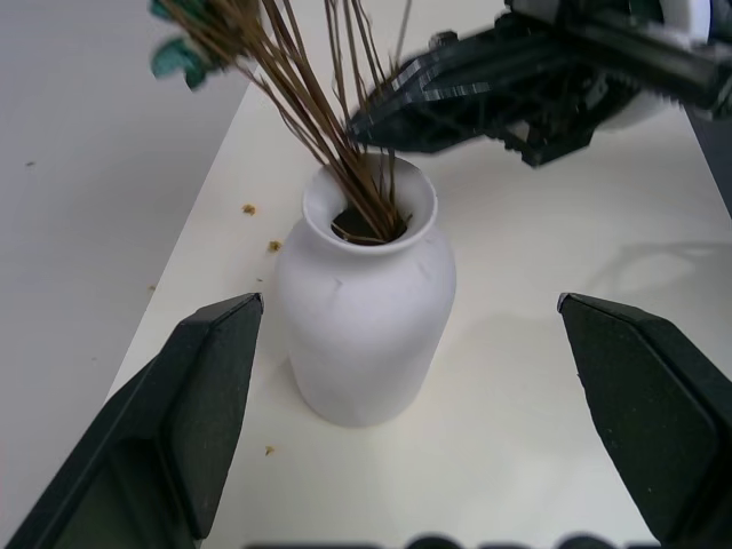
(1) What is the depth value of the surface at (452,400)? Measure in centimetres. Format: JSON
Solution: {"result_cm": 24.8}
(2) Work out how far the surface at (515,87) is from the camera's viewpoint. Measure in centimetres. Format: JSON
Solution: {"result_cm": 13.0}
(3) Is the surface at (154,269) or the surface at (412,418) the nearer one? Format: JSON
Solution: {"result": "surface at (412,418)"}
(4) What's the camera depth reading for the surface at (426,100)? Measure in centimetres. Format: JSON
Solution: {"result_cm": 12.0}
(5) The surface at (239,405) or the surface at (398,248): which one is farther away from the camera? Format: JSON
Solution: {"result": "surface at (398,248)"}
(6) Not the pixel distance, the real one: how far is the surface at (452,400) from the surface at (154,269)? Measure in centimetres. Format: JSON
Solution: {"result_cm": 22.5}
